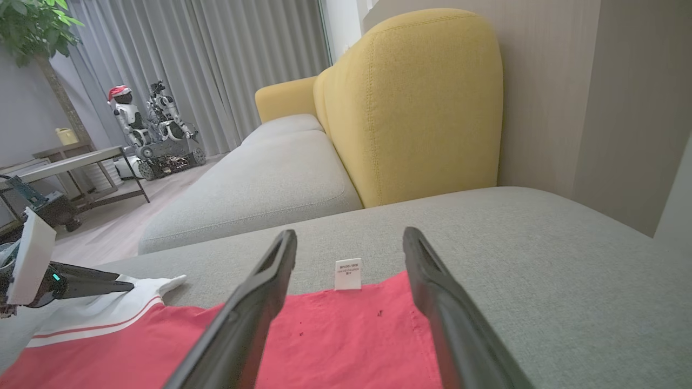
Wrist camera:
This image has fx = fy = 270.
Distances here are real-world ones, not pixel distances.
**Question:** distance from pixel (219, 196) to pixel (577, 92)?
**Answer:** 77 centimetres

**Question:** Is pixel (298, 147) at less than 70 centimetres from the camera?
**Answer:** no

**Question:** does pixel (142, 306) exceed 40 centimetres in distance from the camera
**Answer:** no

